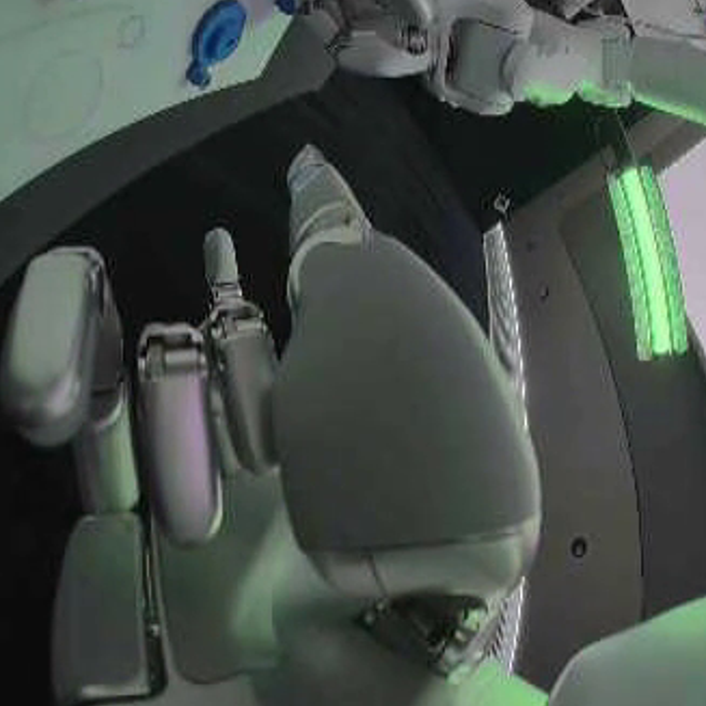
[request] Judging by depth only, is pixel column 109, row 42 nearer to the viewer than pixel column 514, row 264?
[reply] yep
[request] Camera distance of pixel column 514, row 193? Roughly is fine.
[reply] 241 cm
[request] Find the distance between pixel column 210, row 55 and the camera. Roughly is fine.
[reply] 18 cm
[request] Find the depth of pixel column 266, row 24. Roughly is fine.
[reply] 23 cm
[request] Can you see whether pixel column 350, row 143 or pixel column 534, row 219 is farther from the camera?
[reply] pixel column 534, row 219
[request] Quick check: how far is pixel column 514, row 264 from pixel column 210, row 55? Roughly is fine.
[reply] 255 cm
